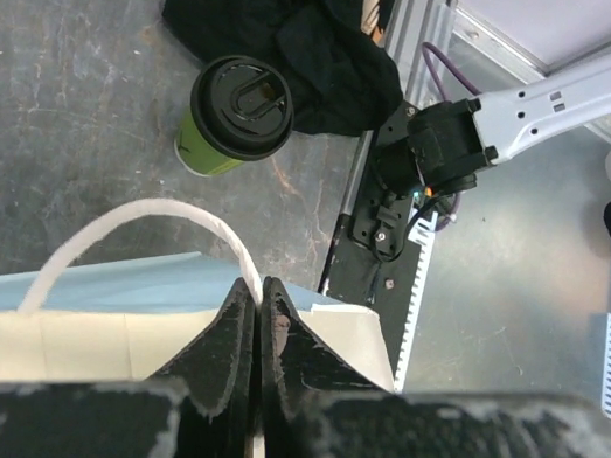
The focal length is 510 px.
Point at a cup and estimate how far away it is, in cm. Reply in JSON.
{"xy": [234, 127], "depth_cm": 39.5}
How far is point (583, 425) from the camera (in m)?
0.03
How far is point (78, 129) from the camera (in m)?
0.46
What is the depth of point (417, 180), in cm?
54.6
